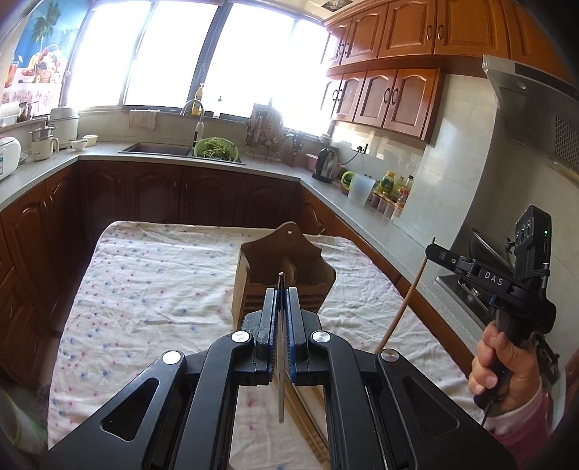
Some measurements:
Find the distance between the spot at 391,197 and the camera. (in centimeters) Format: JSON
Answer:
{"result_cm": 122.6}
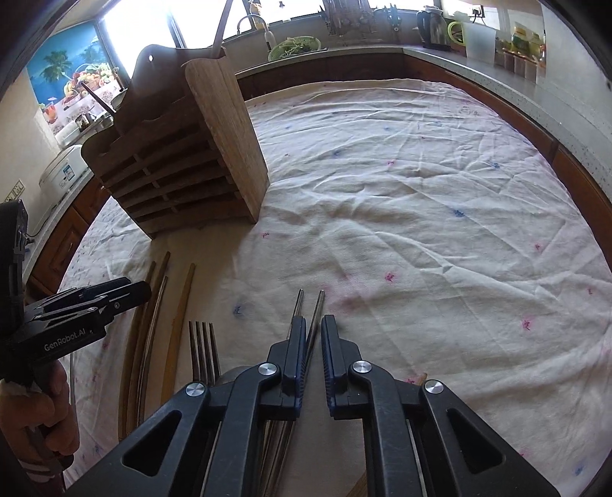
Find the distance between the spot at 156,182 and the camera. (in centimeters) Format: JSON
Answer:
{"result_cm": 15.7}
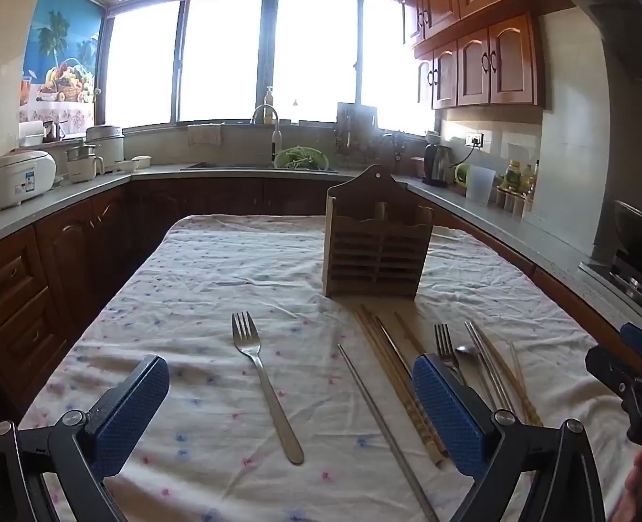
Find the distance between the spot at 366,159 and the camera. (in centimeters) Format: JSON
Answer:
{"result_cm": 174.4}
